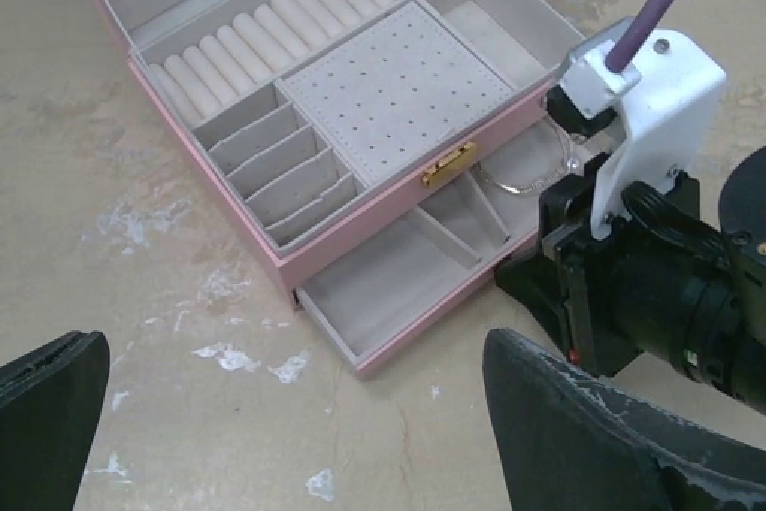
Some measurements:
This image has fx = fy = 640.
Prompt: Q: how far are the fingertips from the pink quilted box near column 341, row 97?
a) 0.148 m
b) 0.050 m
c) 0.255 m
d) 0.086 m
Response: c) 0.255 m

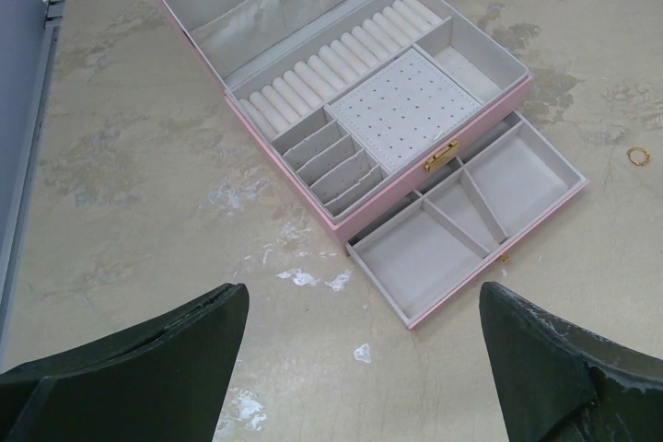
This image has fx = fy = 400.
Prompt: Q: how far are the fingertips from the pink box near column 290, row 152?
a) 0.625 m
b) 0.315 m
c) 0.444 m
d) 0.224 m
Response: d) 0.224 m

